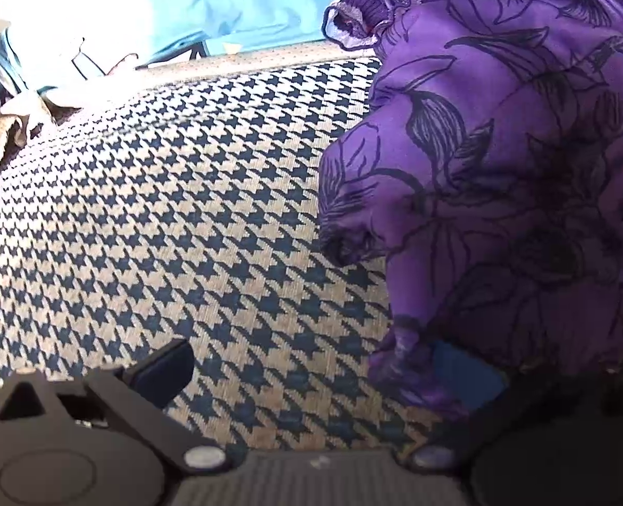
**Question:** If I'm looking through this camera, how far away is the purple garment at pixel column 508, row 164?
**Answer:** approximately 6.5 inches

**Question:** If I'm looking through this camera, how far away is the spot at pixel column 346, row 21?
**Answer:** approximately 9.9 inches

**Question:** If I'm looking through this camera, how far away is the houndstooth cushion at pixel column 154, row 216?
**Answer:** approximately 11.2 inches

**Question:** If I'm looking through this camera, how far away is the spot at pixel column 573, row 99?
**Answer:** approximately 5.9 inches

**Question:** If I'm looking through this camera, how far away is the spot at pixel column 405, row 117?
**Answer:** approximately 7.4 inches

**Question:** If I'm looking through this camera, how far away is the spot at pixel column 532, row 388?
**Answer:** approximately 3.1 inches

